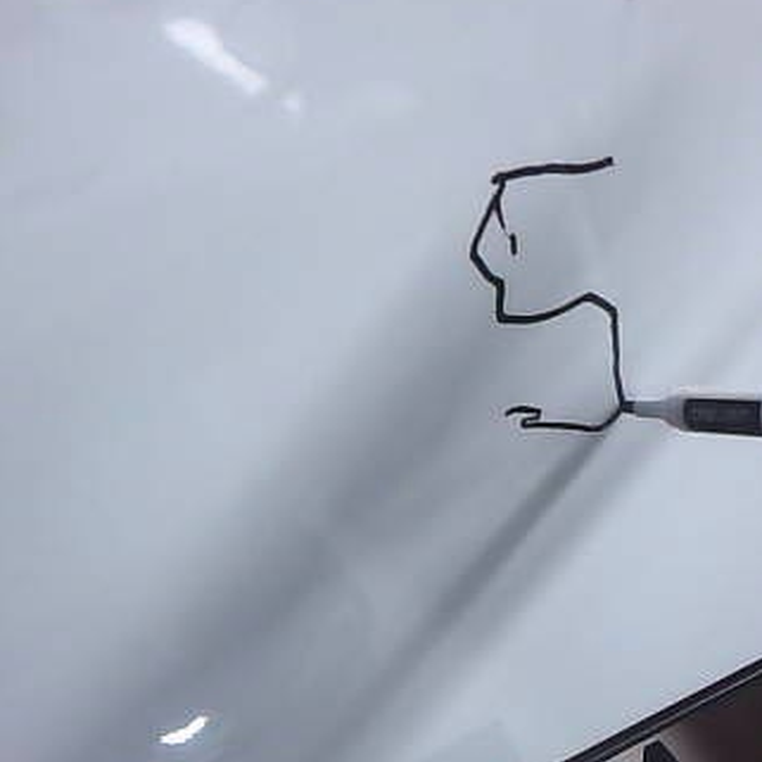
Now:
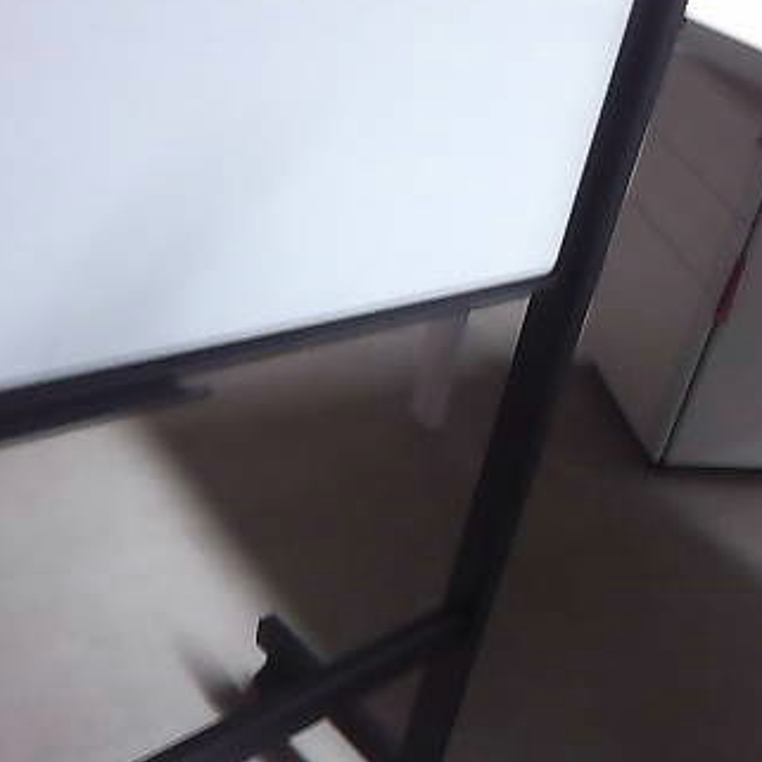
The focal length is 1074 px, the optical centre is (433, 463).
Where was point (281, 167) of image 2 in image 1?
[660, 586]
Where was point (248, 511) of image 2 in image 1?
hidden
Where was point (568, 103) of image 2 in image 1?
out of view
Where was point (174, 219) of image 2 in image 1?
[540, 676]
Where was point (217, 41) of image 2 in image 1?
[580, 522]
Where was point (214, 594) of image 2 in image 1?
hidden
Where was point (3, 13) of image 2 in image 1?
[342, 606]
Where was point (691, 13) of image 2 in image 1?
out of view
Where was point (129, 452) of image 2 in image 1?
hidden
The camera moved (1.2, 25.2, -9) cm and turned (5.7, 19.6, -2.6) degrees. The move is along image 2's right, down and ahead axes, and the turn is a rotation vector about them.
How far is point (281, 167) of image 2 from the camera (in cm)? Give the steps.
Same point in image 1: (660, 586)
Lens distortion: small
Corrected for the turn = (660, 586) rotated by (-5.7, -19.6, 2.6) degrees = (281, 697)
Parallax in y = 697 - 167 = 530 px
Pixels from centre = 697 - 463 = 234 px
Depth = (focal length × move down - pixels from centre × move ahead) / parallax = (1074 × 25.2 - 234 × (-9)) / 530 = (27064.8 - (-2106)) / 530 = 29170.8 / 530 = 55.0 cm
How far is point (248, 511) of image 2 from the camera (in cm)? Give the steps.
Same point in image 1: hidden, so can't triangulate
Depth ≈ 157.3 cm
